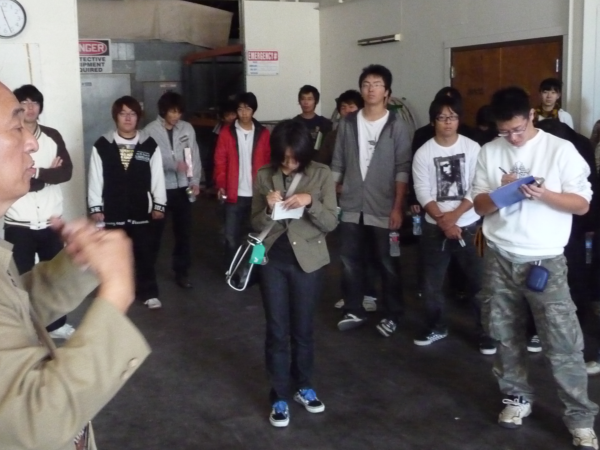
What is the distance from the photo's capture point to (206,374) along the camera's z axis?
397 cm

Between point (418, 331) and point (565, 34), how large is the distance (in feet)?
9.85

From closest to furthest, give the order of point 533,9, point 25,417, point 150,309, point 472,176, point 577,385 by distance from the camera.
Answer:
point 25,417, point 577,385, point 472,176, point 150,309, point 533,9

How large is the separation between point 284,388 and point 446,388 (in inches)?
37.8

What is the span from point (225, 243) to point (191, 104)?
5.68 meters

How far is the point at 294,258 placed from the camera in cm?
324

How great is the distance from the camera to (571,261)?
443cm

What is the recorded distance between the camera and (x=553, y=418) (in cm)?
340

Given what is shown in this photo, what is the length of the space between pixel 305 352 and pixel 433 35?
4.81 metres

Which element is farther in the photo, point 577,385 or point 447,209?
point 447,209

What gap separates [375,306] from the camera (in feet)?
16.7

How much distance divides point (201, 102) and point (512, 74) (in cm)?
606

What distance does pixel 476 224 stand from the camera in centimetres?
417

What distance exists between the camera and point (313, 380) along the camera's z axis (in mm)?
3859

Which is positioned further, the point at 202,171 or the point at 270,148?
the point at 202,171

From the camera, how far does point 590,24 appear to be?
5553mm

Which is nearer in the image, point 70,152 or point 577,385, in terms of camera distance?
point 577,385

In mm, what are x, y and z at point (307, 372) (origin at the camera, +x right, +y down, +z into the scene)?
(34, 757, 3474)

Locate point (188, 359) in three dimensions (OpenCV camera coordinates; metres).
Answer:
(-0.70, 0.84, 4.19)

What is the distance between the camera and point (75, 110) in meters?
5.66

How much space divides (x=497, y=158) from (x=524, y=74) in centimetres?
333

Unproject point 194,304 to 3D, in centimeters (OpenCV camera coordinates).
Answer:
(-84, 63, 527)

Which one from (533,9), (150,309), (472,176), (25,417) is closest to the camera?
(25,417)
